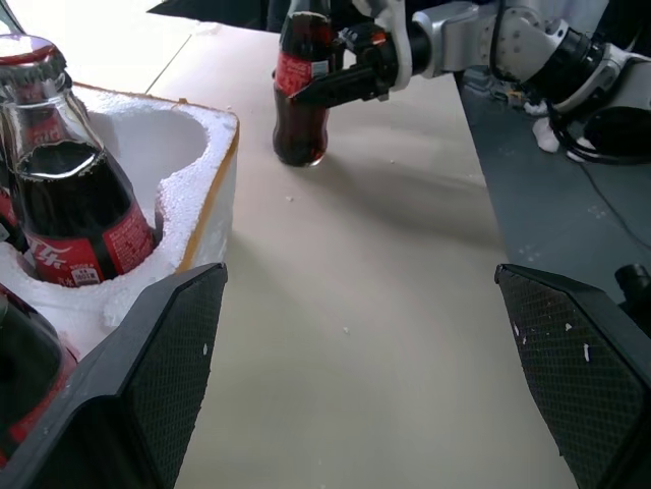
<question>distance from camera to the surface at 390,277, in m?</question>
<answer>0.315 m.</answer>
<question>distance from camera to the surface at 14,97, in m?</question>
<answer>0.135 m.</answer>
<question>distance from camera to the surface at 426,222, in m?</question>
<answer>0.363 m.</answer>
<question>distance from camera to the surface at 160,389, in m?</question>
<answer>0.066 m.</answer>
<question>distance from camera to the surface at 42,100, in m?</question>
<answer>0.141 m.</answer>
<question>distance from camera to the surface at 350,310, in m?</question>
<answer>0.289 m.</answer>
